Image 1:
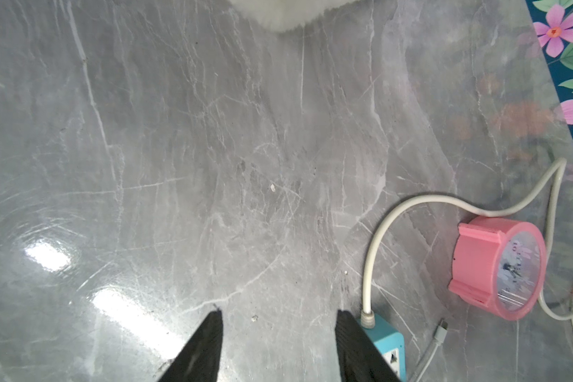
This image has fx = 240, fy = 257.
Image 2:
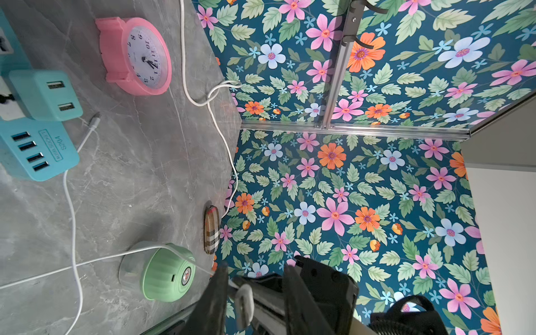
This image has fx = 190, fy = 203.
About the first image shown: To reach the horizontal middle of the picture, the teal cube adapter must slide left.
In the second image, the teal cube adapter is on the left.
